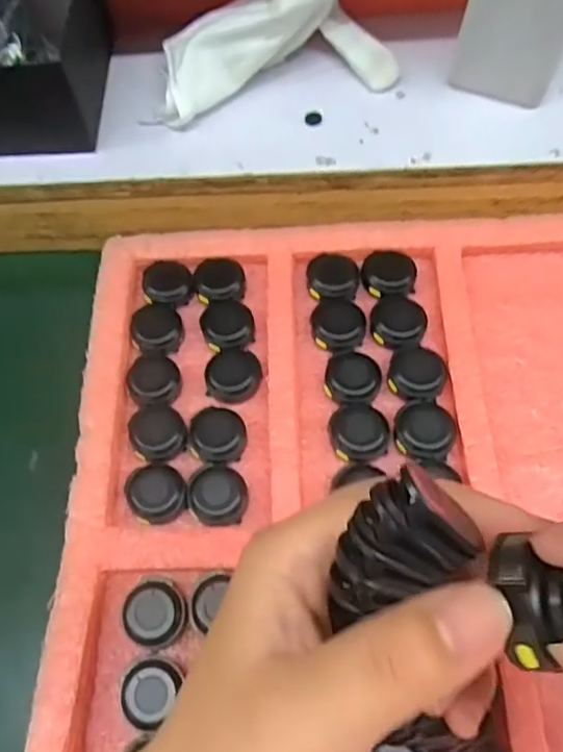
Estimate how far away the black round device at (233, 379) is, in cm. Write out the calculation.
Endpoints: (204, 376), (262, 376)
True size ≈ 3.2 cm
Size in pixels = 262 - 204 = 58 px
Focal length ≈ 630 px
Distance = focal length × true size / size in pixels = 630 × 3.2 / 58 = 34.8 cm
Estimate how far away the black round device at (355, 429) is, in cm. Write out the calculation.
Endpoints: (328, 433), (390, 433)
True size ≈ 3.2 cm
Size in pixels = 390 - 328 = 62 px
Distance = focal length × true size / size in pixels = 630 × 3.2 / 62 = 32.5 cm
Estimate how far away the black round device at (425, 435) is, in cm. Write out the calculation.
Endpoints: (393, 431), (457, 431)
True size ≈ 3.2 cm
Size in pixels = 457 - 393 = 64 px
Distance = focal length × true size / size in pixels = 630 × 3.2 / 64 = 31.5 cm
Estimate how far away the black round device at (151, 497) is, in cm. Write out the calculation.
Endpoints: (124, 493), (186, 493)
True size ≈ 3.1 cm
Size in pixels = 186 - 124 = 62 px
Distance = focal length × true size / size in pixels = 630 × 3.1 / 62 = 31.5 cm
